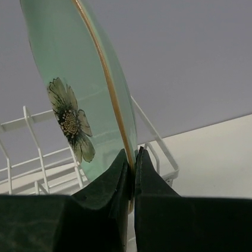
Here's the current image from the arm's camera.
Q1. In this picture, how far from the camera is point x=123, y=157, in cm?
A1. Around 12.7 cm.

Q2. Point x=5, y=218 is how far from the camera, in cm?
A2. Around 3.3 cm.

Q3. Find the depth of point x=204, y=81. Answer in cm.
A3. Around 50.0 cm.

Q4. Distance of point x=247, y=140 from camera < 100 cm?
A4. Yes.

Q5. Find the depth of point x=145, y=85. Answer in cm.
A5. Around 46.4 cm.

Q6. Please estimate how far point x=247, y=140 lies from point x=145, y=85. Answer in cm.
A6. Around 31.0 cm.

